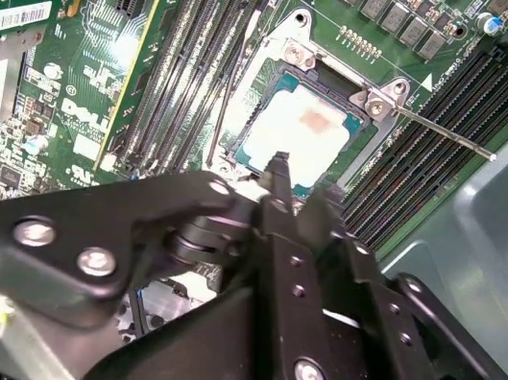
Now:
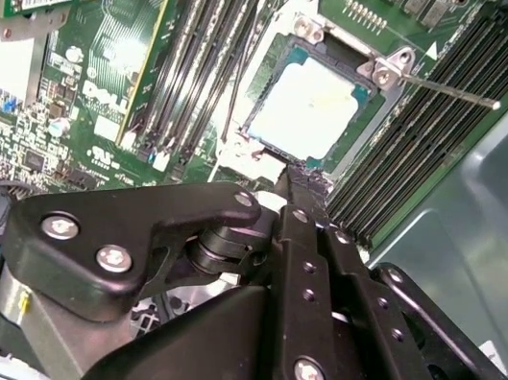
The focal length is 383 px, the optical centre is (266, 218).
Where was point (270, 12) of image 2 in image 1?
[260, 37]
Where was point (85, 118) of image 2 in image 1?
[64, 136]
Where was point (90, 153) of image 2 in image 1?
[69, 171]
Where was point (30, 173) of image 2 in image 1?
[5, 189]
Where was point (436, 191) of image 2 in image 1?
[427, 222]
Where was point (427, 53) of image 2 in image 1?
[422, 84]
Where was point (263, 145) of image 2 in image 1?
[250, 171]
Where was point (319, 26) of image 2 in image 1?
[311, 53]
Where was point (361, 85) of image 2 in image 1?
[353, 115]
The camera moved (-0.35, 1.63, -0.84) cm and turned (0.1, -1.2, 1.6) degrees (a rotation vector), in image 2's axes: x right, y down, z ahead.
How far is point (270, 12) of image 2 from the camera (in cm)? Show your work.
Same point in image 1: (260, 37)
Lens distortion: small
Corrected for the turn = (260, 37) rotated by (-0.1, 1.2, -1.6) degrees = (263, 38)
Shift in y = 38 - 12 = 26 px
Pixels from centre = 38 - 218 = -180 px
Depth = (focal length · move down - pixels from centre · move ahead) / shift = (383 · 1.63 - (-180) · (-0.84)) / 26 = (624.29 - 151.2) / 26 = 473.09 / 26 = 18.2 cm
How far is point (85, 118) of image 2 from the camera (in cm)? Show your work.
Same point in image 1: (64, 136)
Lens distortion: small
Corrected for the turn = (64, 136) rotated by (-0.1, 1.2, -1.6) degrees = (72, 143)
Shift in y = 143 - 118 = 25 px
Pixels from centre = 143 - 218 = -75 px
Depth = (focal length · move down - pixels from centre · move ahead) / shift = (383 · 1.63 - (-75) · (-0.84)) / 25 = (624.29 - 63) / 25 = 561.29 / 25 = 22.5 cm
